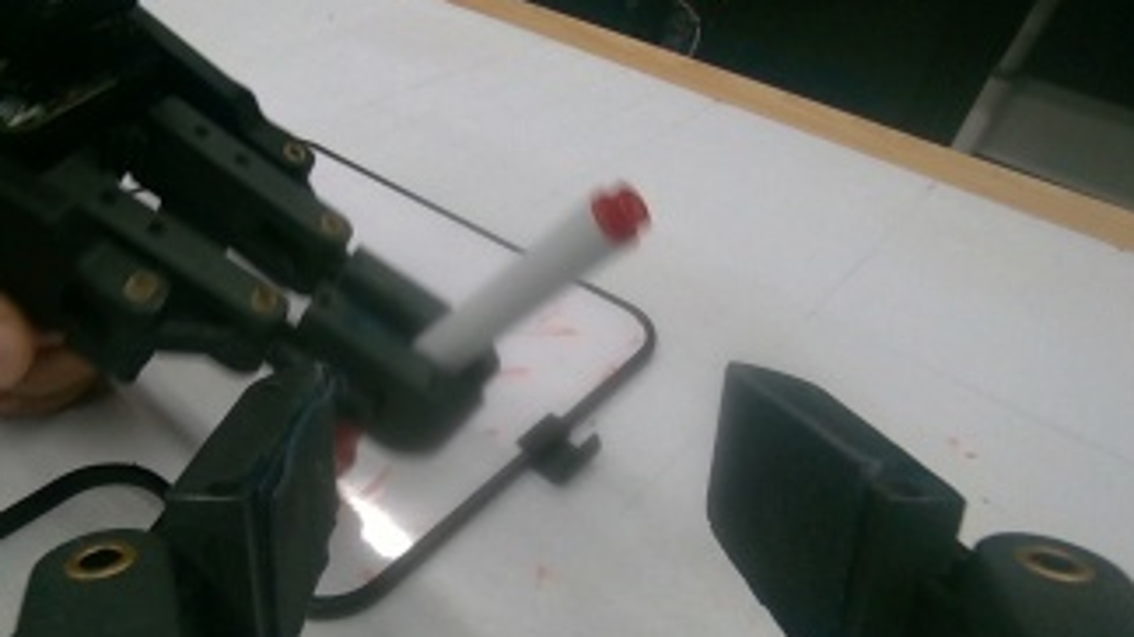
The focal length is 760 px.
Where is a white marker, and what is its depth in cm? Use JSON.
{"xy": [596, 232], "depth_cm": 13.6}
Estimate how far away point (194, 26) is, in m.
0.450
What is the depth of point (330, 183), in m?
0.322
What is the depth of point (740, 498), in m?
0.096
